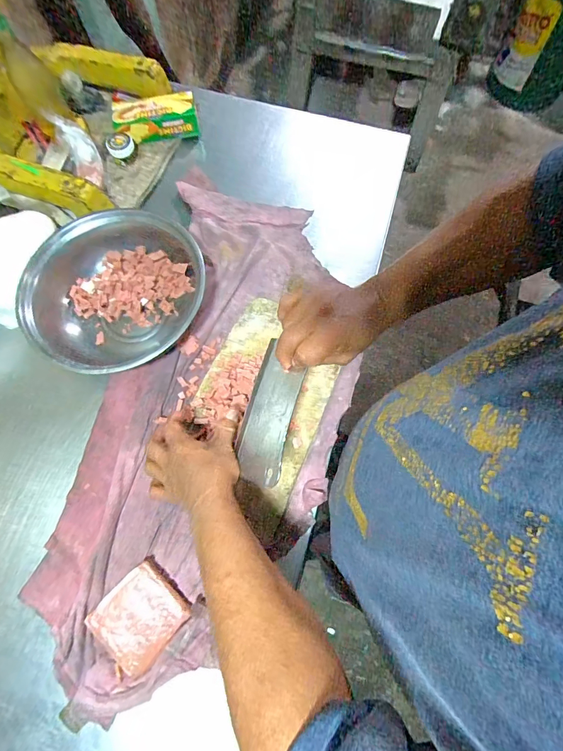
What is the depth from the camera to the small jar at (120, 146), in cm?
72.0
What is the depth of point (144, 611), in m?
0.47
